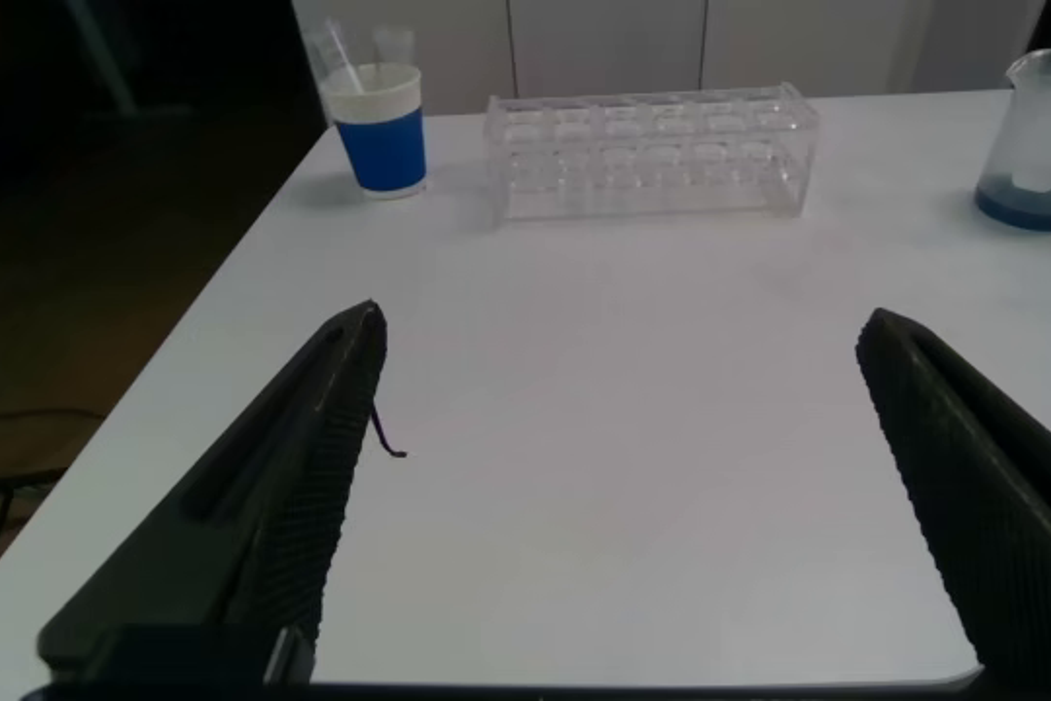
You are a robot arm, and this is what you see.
1. how far away is the blue-and-white paper cup from the camera in this shot
(in cm)
48 centimetres
2. How long would the blue-and-white paper cup be if I held it up to a ruler? (in cm)
11 centimetres
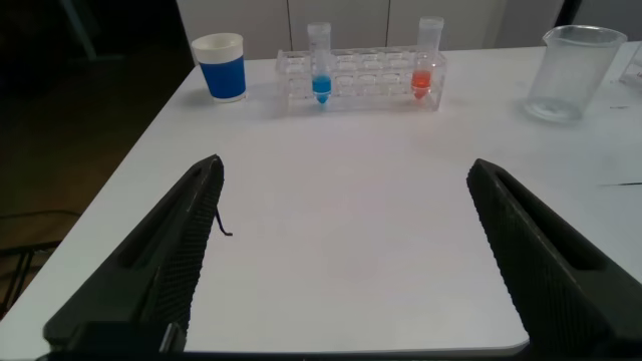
3. how far away is the blue-and-white paper cup from the camera in this shot
(in cm)
47 centimetres
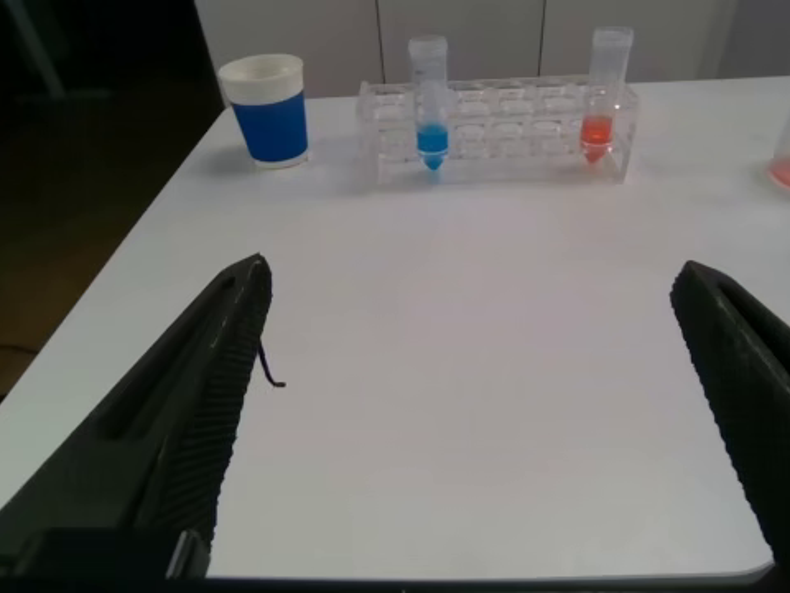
4. how far away is the blue-and-white paper cup from the camera in this shot
(in cm)
47 centimetres
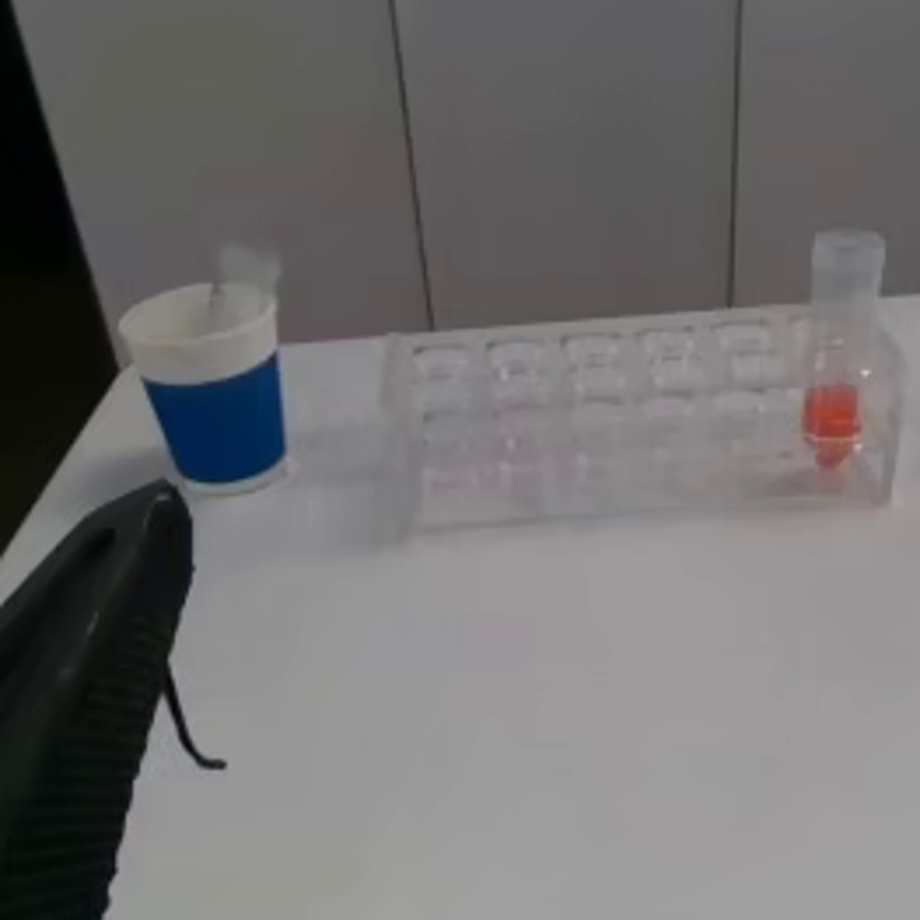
5. how far away is the blue-and-white paper cup from the camera in this shot
(in cm)
54 centimetres
